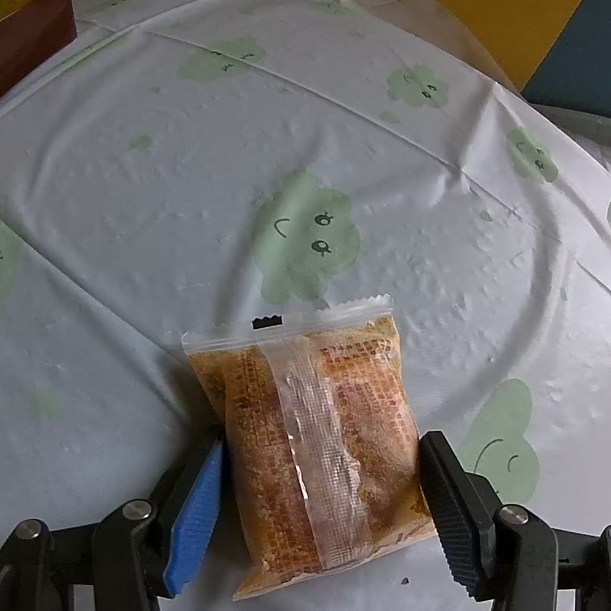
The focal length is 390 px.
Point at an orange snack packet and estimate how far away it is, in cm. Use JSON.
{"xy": [316, 448], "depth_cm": 10.4}
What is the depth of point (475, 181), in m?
0.200
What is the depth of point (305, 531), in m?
0.095
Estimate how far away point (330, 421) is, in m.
0.107
